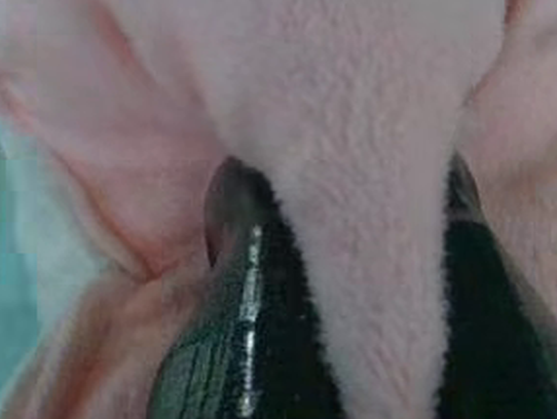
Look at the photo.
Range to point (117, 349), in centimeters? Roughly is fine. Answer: 11cm
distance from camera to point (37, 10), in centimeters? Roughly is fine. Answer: 11cm
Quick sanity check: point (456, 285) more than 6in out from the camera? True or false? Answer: false
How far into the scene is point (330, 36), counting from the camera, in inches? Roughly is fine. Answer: 3in
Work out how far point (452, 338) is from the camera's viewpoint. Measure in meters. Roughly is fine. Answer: 0.06m
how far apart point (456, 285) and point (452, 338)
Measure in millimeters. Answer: 4mm
